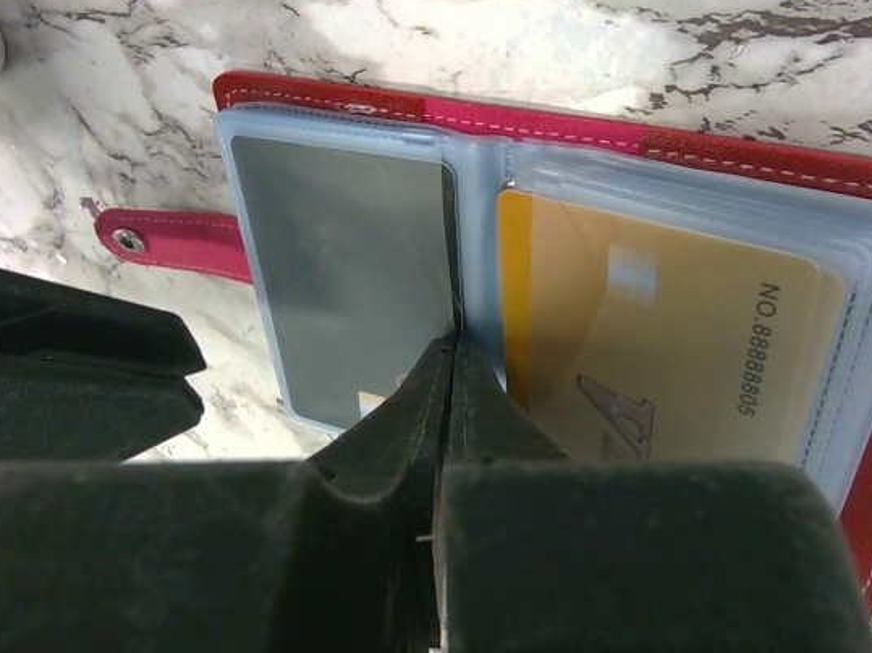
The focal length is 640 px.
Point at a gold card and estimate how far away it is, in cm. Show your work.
Position in the image: (662, 341)
Edges: (504, 313), (815, 384)
Apparent size = √((815 - 504)² + (384 - 313)²) = 319 px
Physical size ≈ 5.4 cm
Depth = focal length · physical size / apparent size = 640 · 5.4 / 319 = 10.8 cm
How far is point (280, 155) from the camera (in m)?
0.14
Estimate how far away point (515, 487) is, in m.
0.03
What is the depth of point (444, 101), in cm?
12.3
